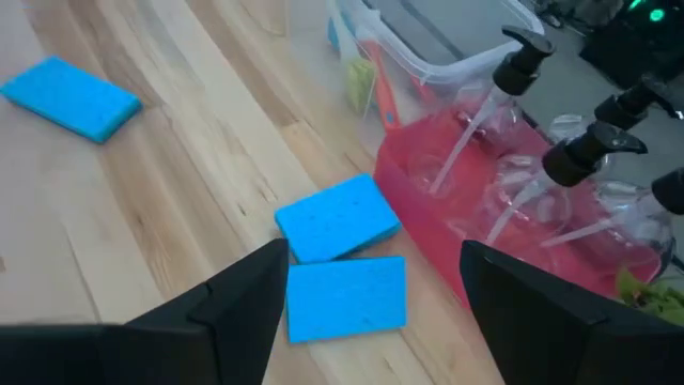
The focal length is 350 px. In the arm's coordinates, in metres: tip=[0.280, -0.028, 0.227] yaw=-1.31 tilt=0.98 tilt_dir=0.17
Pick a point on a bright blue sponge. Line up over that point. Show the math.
Bright blue sponge: pixel (340, 219)
Where the gripper would land: (321, 367)
Error right in the picture ≈ 0.010 m
Error up in the picture ≈ 0.119 m
Picture right, in the arm's axes = (cos(yaw), sin(yaw)) = (cos(-1.31), sin(-1.31)) = (0.258, -0.966)
Picture up, in the arm's axes = (-sin(yaw), cos(yaw)) = (0.966, 0.258)
Move = error right × picture right + error up × picture up = 0.010 × (0.258, -0.966) + 0.119 × (0.966, 0.258) = (0.118, 0.021) m
Goal = tip + move = (0.280, -0.028) + (0.118, 0.021) = (0.398, -0.007) m
Distance to move = √(0.118² + 0.021²) = 0.120 m
Lined up to begin with (within 0.02 m)? 0.120 ≥ 0.02, so no
